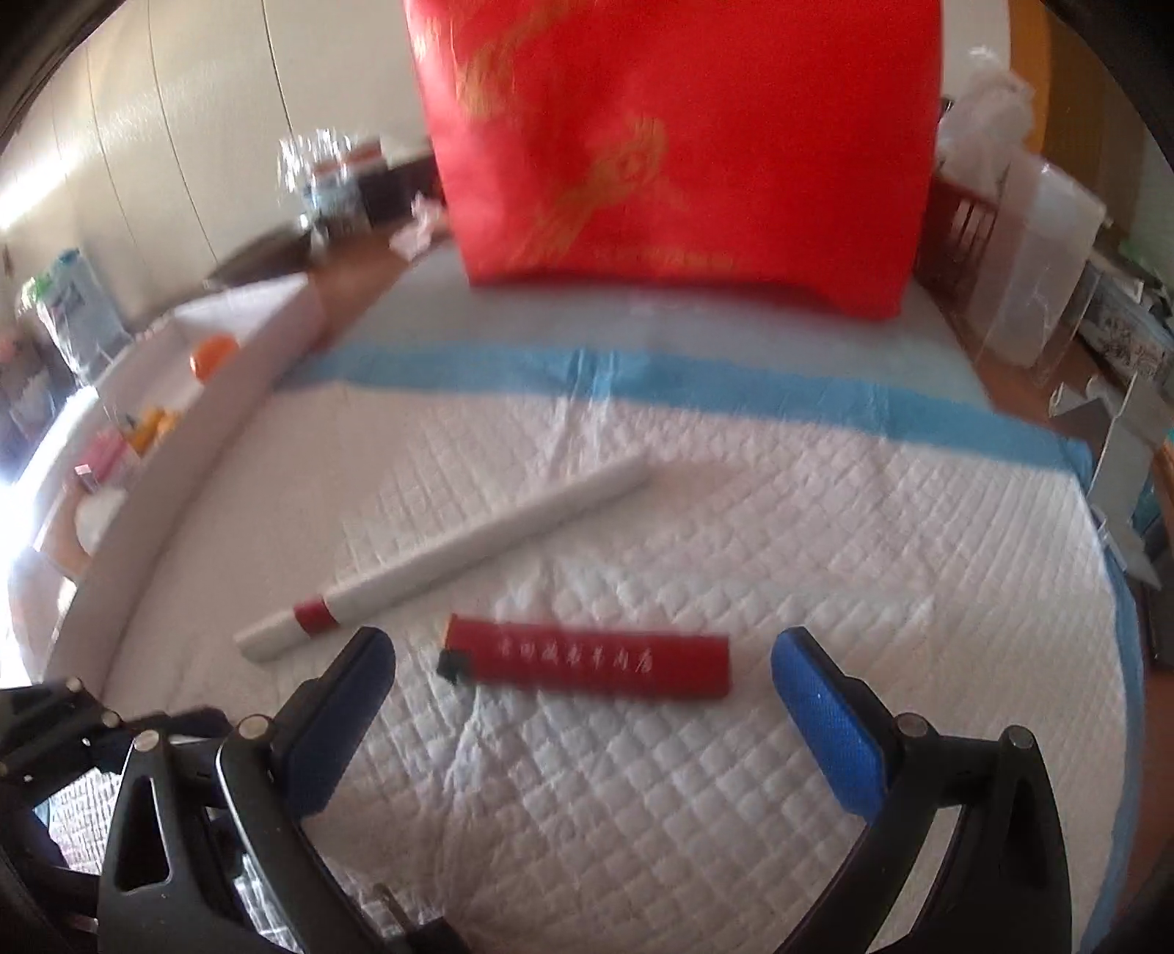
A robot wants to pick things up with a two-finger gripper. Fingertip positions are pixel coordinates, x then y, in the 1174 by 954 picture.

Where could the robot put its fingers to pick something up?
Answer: [[577, 737], [587, 599]]

